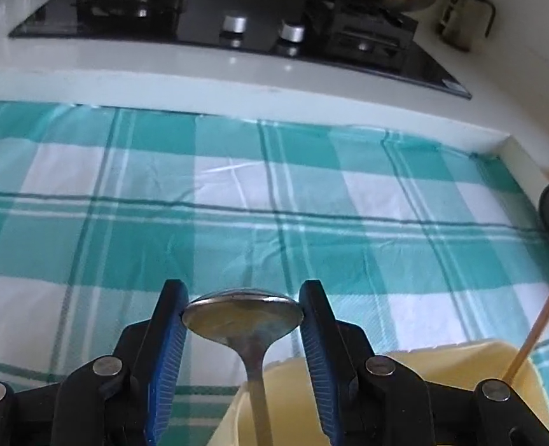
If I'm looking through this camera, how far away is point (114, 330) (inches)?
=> 10.1 in
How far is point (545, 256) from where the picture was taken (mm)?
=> 442 mm
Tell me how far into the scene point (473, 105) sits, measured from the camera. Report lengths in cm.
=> 59.5 cm
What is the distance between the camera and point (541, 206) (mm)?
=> 477 mm
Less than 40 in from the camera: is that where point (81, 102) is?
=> yes
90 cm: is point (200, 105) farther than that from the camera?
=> no
